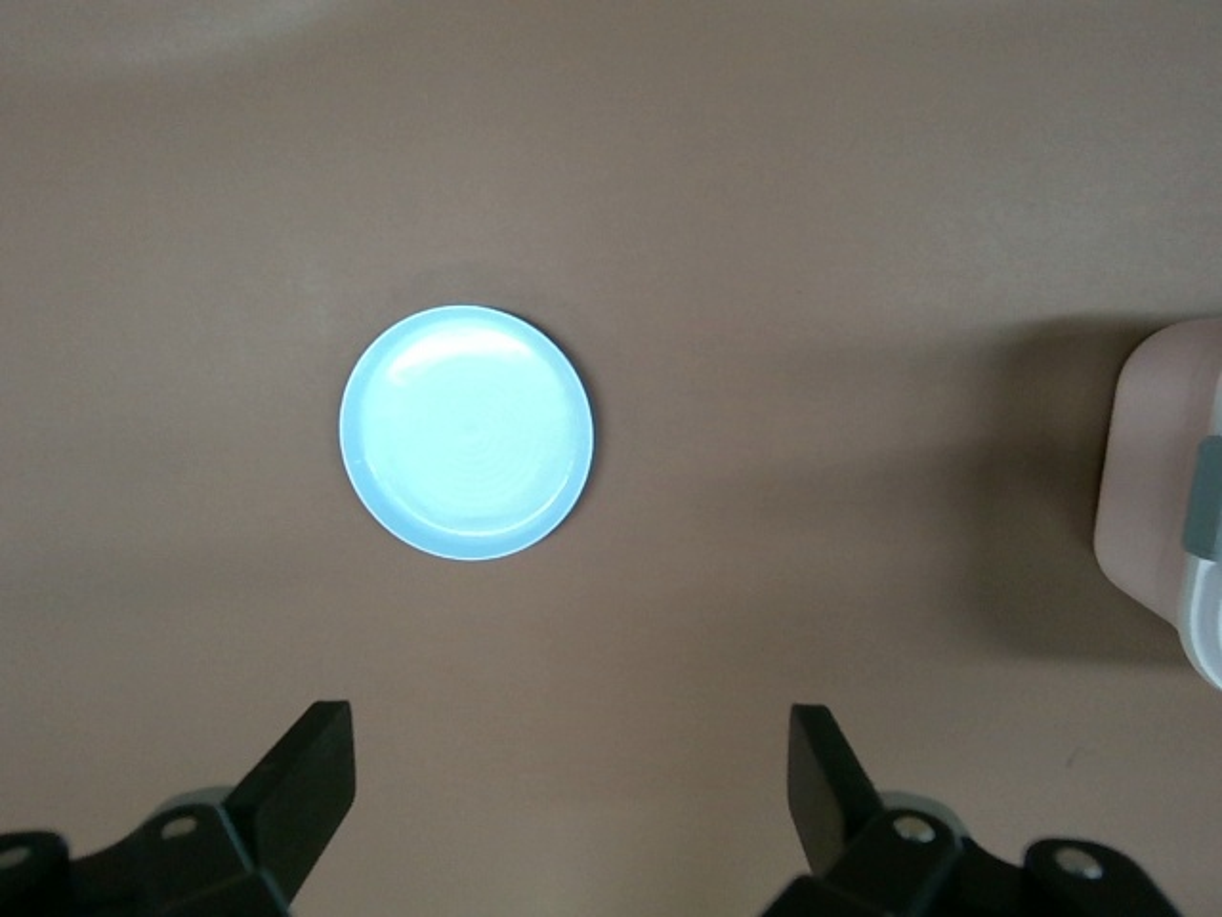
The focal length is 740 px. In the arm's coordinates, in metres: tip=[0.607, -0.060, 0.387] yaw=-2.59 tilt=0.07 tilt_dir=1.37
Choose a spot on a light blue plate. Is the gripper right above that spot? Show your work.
Light blue plate: at (464, 411)
Spot straight below the gripper: (629, 476)
Offset right in the image ≈ -0.118 m
Offset up in the image ≈ 0.052 m
Image right, in the arm's axes = (cos(yaw), sin(yaw)) = (cos(-2.59), sin(-2.59)) = (-0.852, -0.524)
Image up, in the arm's axes = (-sin(yaw), cos(yaw)) = (0.524, -0.852)
Move = offset right * image right + offset up * image up = -0.118 * (-0.852, -0.524) + 0.052 * (0.524, -0.852) = (0.128, 0.018) m
Goal = tip + move = (0.607, -0.060) + (0.128, 0.018) = (0.735, -0.042) m
Length of the move = sqrt(0.128^2 + 0.018^2) = 0.129 m
Lined up (within 0.02 m)? 0.129 >= 0.02, so no
